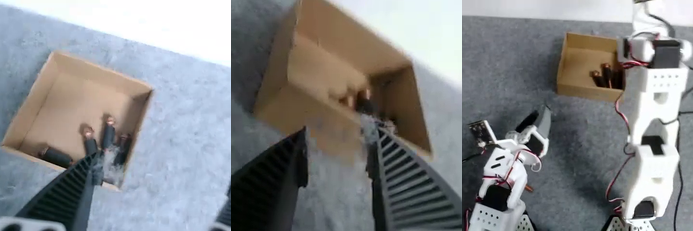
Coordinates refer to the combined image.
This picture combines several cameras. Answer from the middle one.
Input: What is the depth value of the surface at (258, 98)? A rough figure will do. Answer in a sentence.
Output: The surface at (258, 98) has a depth from the camera of 274 mm.
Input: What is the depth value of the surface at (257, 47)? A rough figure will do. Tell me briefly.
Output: The surface at (257, 47) sits 318 mm from the camera.
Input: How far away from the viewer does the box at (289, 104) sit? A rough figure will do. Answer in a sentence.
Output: The camera is separated from the box at (289, 104) by 257 mm.
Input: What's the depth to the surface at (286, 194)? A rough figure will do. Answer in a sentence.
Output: The distance from the camera to the surface at (286, 194) comes out to 107 mm.
